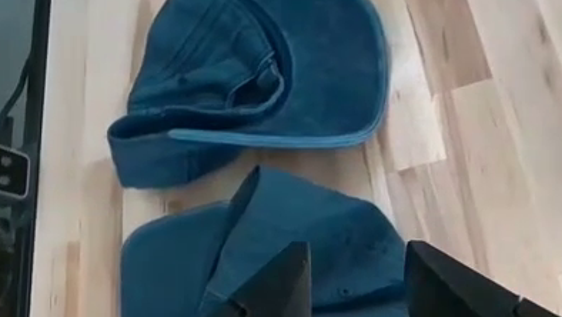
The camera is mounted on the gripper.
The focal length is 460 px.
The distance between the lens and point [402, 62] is 34.5 centimeters.
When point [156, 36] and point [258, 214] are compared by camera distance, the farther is point [156, 36].
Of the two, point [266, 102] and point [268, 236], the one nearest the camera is point [268, 236].
